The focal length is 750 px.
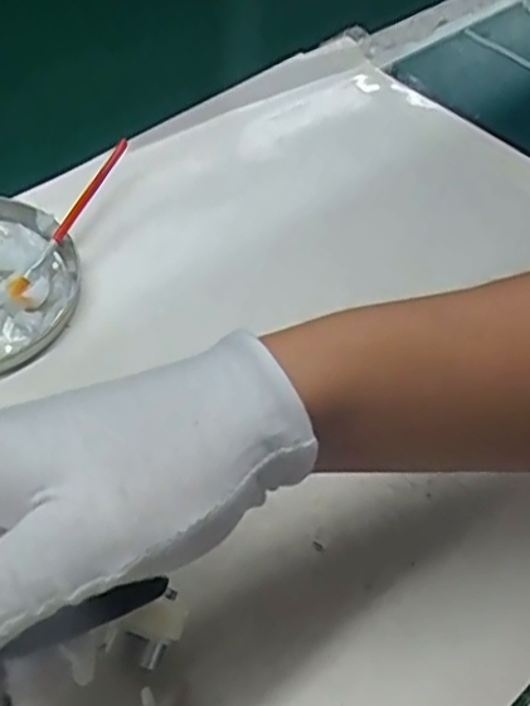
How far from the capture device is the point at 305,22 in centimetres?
97.5

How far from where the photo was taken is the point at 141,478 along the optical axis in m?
0.190

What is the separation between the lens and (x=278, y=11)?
0.962 meters

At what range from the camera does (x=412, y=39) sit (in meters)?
0.642

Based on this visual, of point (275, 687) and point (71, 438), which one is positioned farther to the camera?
point (275, 687)

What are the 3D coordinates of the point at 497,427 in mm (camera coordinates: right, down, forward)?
(81, 26, 266)

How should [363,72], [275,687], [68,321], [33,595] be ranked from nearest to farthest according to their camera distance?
1. [33,595]
2. [275,687]
3. [68,321]
4. [363,72]

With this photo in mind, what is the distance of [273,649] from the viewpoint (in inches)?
11.93

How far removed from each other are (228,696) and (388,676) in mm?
67

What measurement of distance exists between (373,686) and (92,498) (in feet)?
0.578

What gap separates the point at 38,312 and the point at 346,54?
1.013 ft

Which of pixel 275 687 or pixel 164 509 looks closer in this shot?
pixel 164 509

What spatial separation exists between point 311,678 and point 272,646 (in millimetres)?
20

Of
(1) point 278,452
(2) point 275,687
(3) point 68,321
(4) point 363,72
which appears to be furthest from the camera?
(4) point 363,72

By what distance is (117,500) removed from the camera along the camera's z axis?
18.6 centimetres

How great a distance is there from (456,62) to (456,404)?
463 millimetres

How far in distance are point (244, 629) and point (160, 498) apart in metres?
0.140

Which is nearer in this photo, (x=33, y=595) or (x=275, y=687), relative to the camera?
(x=33, y=595)

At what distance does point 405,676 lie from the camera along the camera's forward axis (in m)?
0.306

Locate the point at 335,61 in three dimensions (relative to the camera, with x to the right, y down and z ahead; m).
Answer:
(0.051, -0.214, 0.560)

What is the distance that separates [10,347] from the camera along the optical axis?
382 mm

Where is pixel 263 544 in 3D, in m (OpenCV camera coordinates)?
(-0.001, 0.085, 0.328)

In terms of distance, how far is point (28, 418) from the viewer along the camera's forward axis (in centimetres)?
20.6
